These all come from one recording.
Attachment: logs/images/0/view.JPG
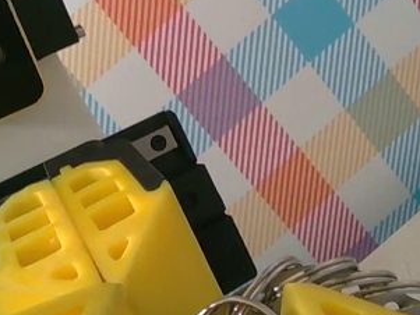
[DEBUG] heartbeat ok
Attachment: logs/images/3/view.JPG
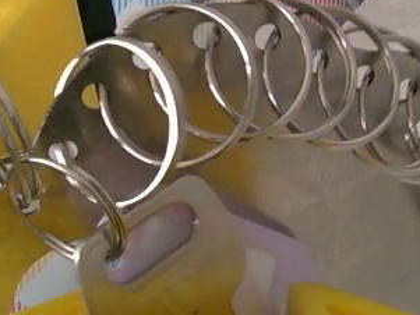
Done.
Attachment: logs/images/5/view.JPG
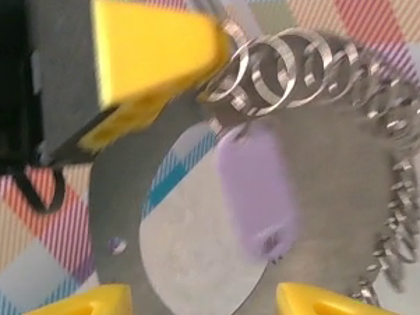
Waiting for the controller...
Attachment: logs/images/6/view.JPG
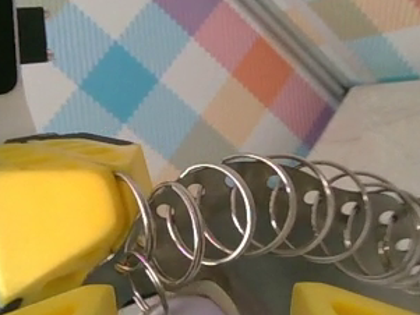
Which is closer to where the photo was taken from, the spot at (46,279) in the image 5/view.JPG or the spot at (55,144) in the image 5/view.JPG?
the spot at (55,144) in the image 5/view.JPG

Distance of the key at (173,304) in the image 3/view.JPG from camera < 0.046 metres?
no

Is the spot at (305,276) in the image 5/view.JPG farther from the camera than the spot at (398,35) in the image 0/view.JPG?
no

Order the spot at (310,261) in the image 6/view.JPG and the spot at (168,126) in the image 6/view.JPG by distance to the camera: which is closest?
the spot at (310,261) in the image 6/view.JPG

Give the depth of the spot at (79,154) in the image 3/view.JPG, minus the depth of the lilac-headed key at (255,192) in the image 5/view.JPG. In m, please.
-0.085 metres

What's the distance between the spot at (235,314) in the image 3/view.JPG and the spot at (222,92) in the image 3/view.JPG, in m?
0.035 metres

